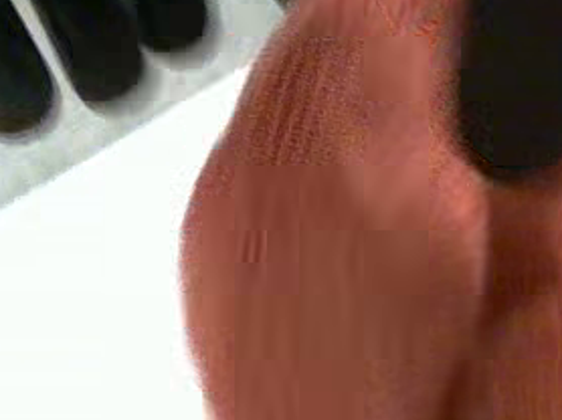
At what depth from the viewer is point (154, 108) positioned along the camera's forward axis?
79.1cm

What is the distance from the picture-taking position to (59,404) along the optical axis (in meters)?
0.318

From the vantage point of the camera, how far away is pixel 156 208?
1.665ft

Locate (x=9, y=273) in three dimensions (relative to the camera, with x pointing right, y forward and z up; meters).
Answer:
(-0.171, 0.493, -0.040)

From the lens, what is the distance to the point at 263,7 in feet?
2.967

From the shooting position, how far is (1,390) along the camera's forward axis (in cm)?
34.7

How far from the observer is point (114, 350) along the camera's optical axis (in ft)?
1.128

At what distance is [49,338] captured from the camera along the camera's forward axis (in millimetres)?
379

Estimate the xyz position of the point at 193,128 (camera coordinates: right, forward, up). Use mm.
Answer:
(-78, 691, 73)

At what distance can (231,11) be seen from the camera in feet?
2.846

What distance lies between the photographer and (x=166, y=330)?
34.5cm
